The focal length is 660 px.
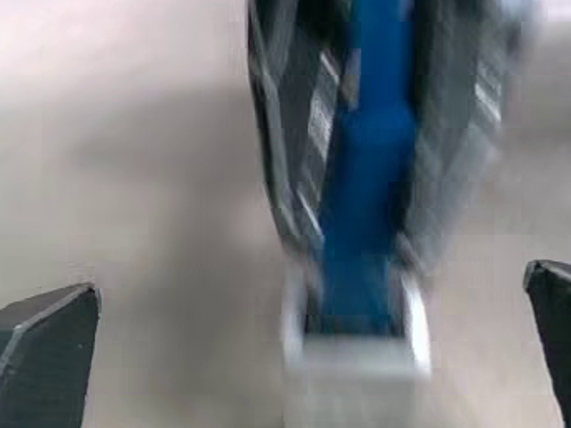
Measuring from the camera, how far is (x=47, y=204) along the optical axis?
0.16 m

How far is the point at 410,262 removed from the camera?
88 mm

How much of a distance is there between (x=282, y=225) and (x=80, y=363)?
0.110 feet

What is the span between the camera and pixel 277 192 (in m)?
0.09

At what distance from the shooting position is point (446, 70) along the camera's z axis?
8.4 centimetres

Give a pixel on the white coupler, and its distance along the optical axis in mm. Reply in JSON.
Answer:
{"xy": [353, 390], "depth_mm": 89}

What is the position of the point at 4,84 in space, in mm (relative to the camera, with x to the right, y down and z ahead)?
(-86, -40, 200)

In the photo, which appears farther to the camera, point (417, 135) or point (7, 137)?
point (7, 137)

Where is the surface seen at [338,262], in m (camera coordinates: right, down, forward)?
(0.007, 0.006, 0.088)

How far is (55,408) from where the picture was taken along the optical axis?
0.08 m

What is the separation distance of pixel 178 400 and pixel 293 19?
0.07 m

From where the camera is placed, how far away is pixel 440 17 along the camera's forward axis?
0.286 ft

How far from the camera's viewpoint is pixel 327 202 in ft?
0.28

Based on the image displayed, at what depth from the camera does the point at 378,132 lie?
82mm

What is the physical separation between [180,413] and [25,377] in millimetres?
45

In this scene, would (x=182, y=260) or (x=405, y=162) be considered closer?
(x=405, y=162)

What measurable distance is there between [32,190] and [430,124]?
4.53 inches
